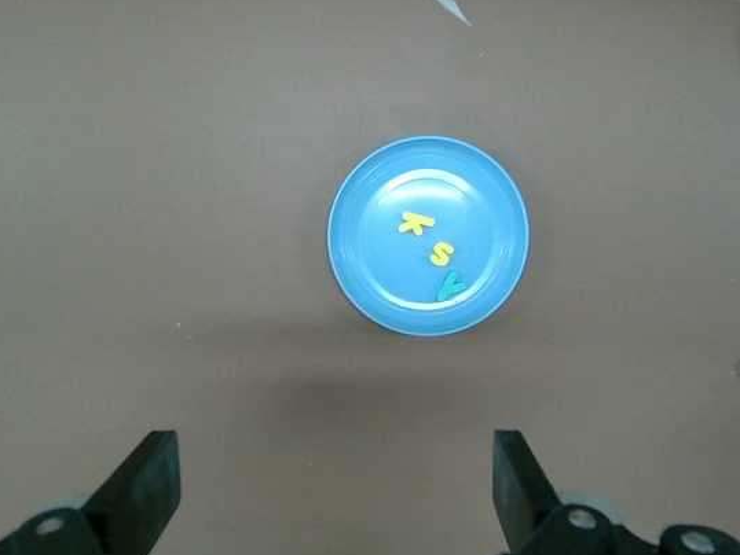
Taken left-right from the claw, the blue plate at (x=429, y=227) is located 3 inches to the right.
The along-axis distance from the fingertips to the blue plate at (x=429, y=227) works out to 15 inches.
